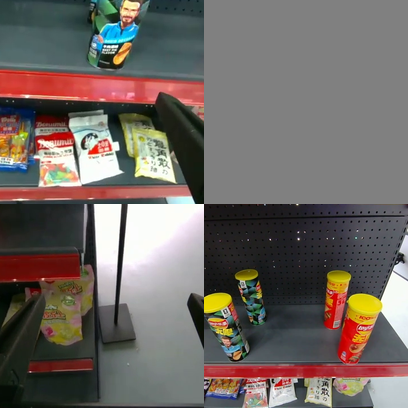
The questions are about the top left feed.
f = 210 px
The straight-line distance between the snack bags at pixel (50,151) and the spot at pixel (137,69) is 39.2 centimeters.
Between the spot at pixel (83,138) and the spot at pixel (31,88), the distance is 40.5 centimeters.
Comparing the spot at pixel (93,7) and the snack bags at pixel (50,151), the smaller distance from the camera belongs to the spot at pixel (93,7).
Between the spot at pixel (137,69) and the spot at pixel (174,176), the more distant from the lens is the spot at pixel (174,176).
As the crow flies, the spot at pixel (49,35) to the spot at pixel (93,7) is 11.2 centimeters.
